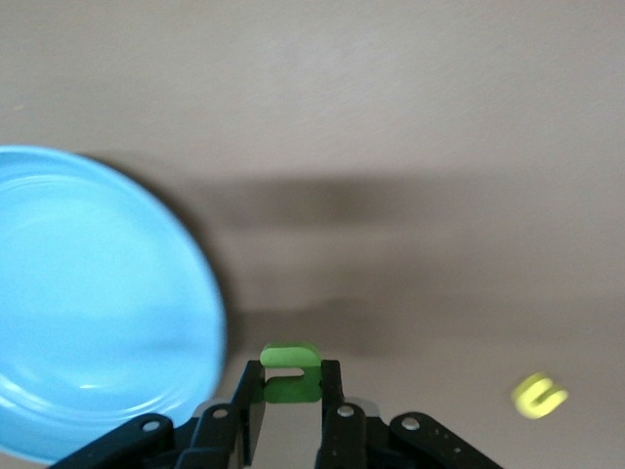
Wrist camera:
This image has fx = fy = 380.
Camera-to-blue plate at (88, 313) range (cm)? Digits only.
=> 23.3
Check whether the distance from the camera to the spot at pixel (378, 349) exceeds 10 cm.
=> Yes.
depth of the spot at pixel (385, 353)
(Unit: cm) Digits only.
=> 24.0
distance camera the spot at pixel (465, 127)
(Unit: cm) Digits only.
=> 20.4
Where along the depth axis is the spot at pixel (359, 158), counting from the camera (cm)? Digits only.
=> 21.0
